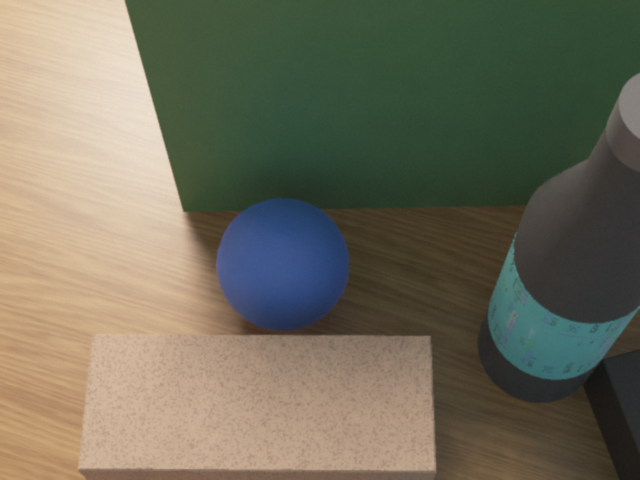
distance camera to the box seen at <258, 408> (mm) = 463
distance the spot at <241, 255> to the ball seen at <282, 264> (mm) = 21
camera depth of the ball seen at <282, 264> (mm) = 494
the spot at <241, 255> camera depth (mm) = 501
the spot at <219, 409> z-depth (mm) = 463
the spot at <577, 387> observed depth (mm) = 526
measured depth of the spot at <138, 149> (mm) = 595
